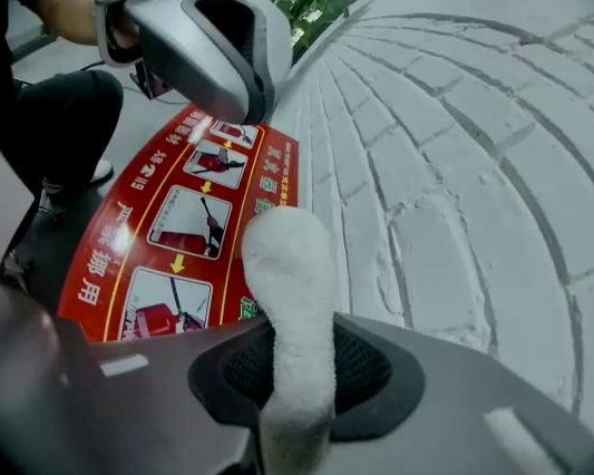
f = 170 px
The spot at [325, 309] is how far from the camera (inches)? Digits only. 3.3
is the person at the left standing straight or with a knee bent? Their knee is bent, as if crouching or kneeling.
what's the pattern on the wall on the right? It has a brick pattern with visible joint lines.
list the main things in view gripper parts, a soft white object, a red panel with instruction pictures, a wall, part of a person, some greenery
